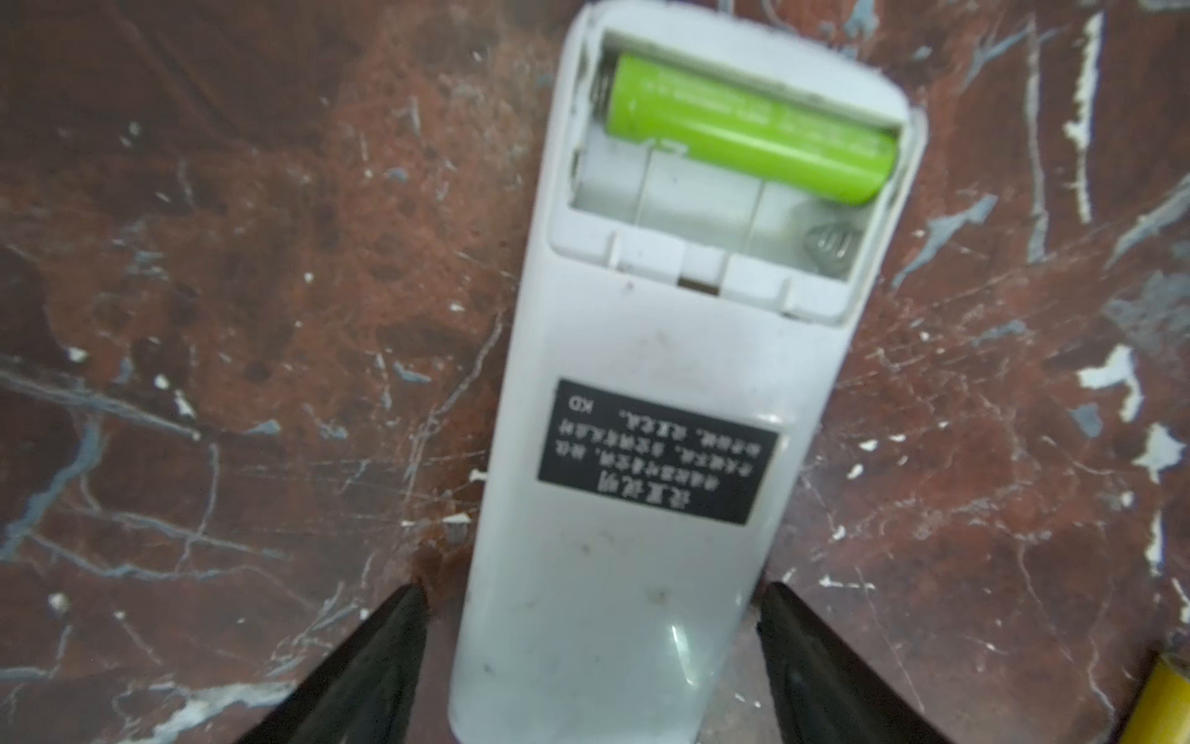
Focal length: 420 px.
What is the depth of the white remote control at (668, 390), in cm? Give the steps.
Actual size ≈ 5.2 cm
Edges: (507, 361), (820, 419)
Apparent size = √((820 - 507)² + (419 - 361)²) = 318 px
Depth = focal length · actual size / apparent size = 420 · 5.2 / 318 = 6.9 cm
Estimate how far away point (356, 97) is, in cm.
7.1
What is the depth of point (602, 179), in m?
0.07
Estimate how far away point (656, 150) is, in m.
0.07
